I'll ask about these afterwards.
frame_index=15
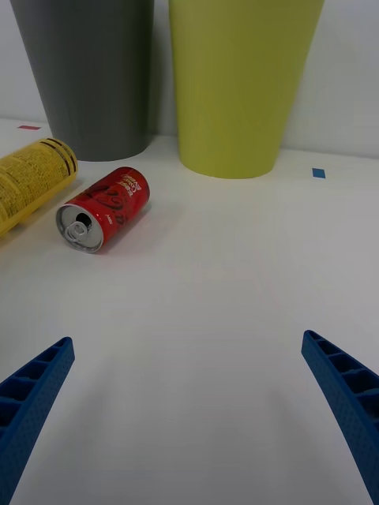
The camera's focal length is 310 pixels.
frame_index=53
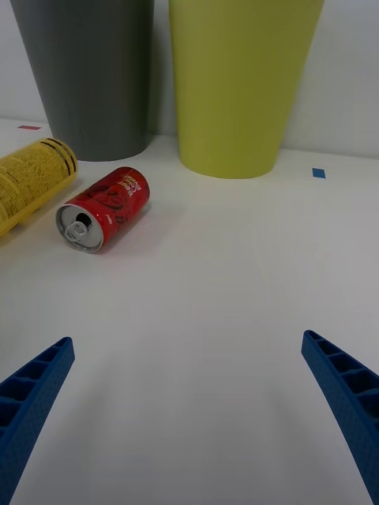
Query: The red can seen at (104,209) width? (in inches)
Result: 2.1 inches
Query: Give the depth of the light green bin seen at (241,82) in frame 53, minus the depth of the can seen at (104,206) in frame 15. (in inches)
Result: 3.2 inches
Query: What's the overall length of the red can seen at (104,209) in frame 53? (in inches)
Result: 4.3 inches
